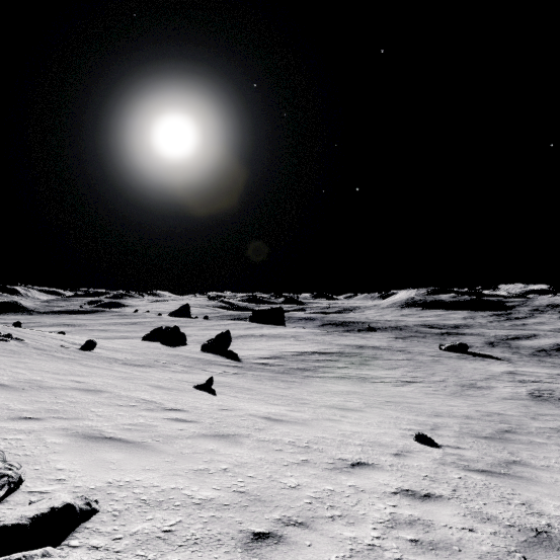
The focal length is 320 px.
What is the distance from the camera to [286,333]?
56505mm

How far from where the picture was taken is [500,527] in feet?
10.7

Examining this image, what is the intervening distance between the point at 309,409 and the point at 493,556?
7873 mm

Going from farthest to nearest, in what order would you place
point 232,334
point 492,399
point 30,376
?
point 232,334 > point 492,399 > point 30,376

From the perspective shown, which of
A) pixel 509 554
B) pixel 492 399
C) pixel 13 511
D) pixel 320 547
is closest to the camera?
pixel 13 511

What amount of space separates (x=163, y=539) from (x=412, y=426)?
8.84 metres

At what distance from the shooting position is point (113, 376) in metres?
10.3

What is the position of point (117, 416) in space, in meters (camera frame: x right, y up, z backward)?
(-2.83, -2.42, -5.62)

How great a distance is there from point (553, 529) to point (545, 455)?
18.2ft

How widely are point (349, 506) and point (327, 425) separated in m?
4.72

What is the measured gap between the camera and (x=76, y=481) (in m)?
2.79

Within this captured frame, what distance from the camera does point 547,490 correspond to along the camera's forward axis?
187 inches

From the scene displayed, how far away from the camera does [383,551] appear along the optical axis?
2.46m

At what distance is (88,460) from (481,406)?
15.6 m

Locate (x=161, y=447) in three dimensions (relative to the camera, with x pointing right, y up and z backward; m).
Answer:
(-1.56, -2.22, -4.23)

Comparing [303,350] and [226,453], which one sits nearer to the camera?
[226,453]

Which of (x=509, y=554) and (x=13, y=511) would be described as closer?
(x=13, y=511)

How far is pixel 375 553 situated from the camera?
7.90ft

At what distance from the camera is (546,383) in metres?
21.8

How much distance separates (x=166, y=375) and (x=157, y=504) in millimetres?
12016

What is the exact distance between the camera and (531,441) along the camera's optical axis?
889 centimetres

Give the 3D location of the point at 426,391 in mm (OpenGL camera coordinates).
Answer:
(7910, -6100, -17448)

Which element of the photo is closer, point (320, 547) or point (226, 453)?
point (320, 547)
